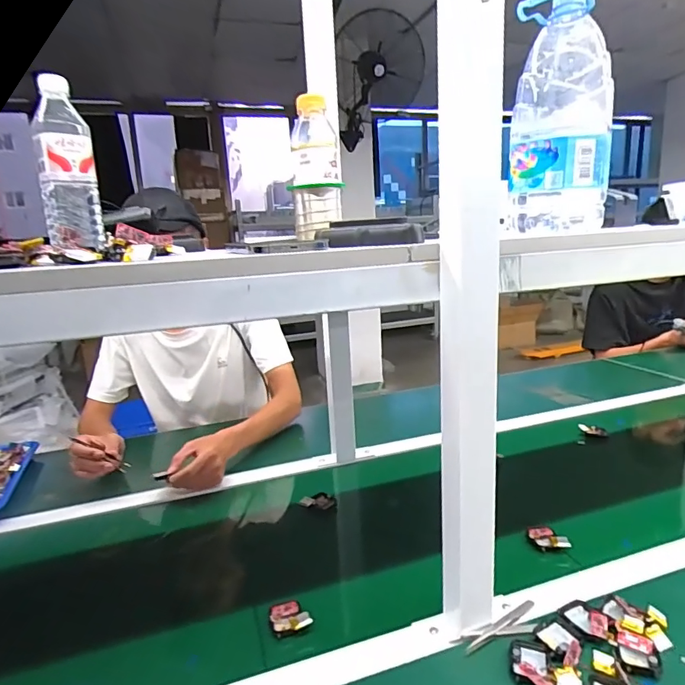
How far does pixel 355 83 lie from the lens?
231.2 centimetres

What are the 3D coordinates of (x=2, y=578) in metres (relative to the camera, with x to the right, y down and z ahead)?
(-0.580, 0.402, 0.806)

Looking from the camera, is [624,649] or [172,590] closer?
[624,649]

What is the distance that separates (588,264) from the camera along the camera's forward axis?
510 millimetres

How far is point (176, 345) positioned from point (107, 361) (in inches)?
6.46

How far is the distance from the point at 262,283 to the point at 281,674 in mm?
389

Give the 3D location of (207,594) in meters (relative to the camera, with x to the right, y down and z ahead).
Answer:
(-0.345, 0.647, 1.211)

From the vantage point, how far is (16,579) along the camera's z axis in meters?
0.823

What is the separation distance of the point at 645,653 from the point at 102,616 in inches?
38.32

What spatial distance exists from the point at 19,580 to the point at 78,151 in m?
0.740

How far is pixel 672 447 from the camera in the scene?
156.9 cm

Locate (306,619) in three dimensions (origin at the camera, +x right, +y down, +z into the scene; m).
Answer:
(-0.040, 0.307, 0.523)

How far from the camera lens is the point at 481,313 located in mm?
428

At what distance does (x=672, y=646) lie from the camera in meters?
0.473

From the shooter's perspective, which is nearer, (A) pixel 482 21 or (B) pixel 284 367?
(A) pixel 482 21

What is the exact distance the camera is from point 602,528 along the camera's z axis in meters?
0.688

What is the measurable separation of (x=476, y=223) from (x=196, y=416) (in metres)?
0.900

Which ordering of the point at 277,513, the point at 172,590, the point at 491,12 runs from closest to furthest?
the point at 491,12
the point at 172,590
the point at 277,513

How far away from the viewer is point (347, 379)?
34.34 inches

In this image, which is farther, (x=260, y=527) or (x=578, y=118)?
(x=260, y=527)

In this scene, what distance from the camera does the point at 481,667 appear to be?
46.2cm

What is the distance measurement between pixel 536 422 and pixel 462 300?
65.8 cm

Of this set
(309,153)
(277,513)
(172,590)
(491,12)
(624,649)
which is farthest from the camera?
(277,513)
